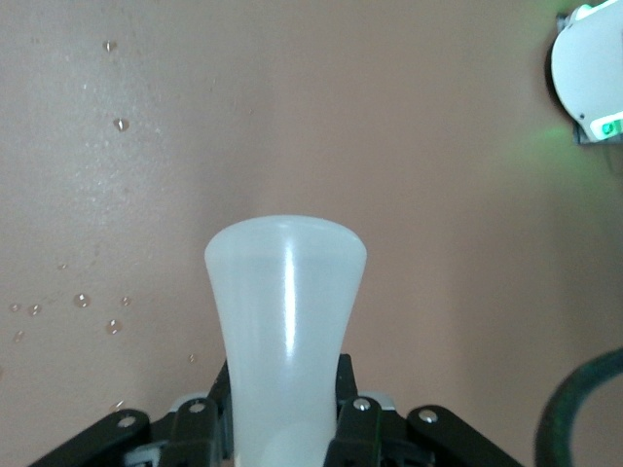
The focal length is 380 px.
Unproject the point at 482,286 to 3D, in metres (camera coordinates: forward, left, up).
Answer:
(0.445, -0.200, -0.061)

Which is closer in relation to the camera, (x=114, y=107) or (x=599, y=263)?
(x=114, y=107)

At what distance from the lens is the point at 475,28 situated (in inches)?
18.31

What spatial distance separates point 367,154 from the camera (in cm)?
39.5

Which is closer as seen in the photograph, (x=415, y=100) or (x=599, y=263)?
(x=415, y=100)

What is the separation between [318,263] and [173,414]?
6.9 cm

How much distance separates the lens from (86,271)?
11.53 inches

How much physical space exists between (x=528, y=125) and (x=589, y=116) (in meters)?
0.085

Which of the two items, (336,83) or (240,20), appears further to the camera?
(336,83)

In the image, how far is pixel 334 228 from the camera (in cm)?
14.6

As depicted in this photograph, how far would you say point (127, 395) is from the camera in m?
0.298

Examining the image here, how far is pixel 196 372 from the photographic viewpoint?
0.319m

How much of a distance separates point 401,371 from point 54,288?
327mm

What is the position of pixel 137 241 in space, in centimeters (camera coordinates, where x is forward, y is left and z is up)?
(30.8, 14.4, -0.5)

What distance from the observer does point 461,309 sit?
1.416 feet

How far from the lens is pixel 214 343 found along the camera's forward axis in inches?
12.86

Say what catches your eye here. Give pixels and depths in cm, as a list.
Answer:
- whitish bottle (288, 311): 13.1 cm

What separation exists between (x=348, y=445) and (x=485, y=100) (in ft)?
1.569
